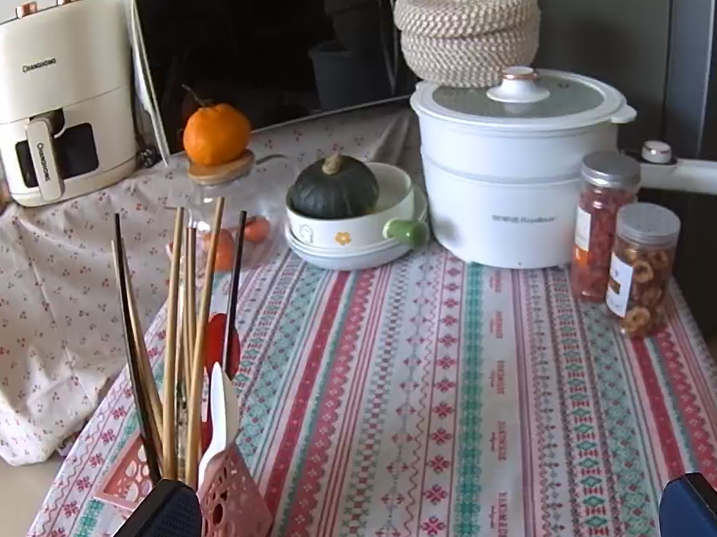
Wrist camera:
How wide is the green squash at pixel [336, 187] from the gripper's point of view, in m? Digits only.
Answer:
0.102
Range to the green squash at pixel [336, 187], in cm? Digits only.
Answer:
59.2
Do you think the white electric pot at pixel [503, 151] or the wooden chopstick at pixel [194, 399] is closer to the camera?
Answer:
wooden chopstick
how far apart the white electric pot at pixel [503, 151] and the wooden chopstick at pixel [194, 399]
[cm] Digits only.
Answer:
35.9
